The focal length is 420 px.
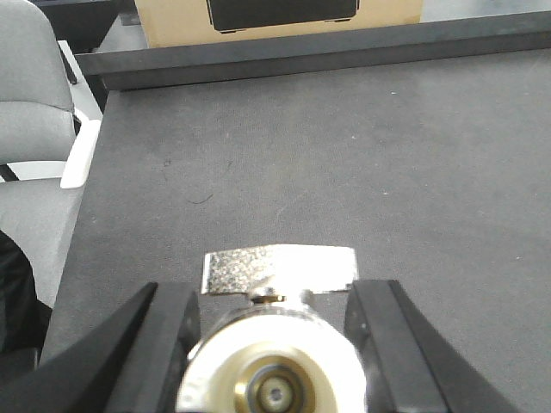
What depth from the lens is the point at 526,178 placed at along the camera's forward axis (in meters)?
0.582

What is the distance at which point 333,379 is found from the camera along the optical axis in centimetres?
8.5

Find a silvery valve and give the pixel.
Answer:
[278, 365]

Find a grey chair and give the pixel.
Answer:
(30,95)

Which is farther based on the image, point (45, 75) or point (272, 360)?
point (45, 75)

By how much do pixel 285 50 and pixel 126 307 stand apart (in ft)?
2.271

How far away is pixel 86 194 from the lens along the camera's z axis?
0.635 m

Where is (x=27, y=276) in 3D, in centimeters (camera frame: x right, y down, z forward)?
(-33.8, 12.6, 60.8)

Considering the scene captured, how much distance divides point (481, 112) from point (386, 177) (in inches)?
8.20

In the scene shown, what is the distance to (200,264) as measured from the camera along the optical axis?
538 mm

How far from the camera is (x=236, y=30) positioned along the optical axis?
71.3 cm

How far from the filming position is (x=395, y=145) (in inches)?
25.32

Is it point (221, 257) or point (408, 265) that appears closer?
point (221, 257)

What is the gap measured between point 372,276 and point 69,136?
0.778 metres

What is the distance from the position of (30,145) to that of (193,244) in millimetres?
643

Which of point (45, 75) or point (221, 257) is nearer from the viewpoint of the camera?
point (221, 257)

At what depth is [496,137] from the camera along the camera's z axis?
0.636 m

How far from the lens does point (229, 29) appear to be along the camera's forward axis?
712mm

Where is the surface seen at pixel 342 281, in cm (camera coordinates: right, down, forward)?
(2.0, 2.5, 11.4)
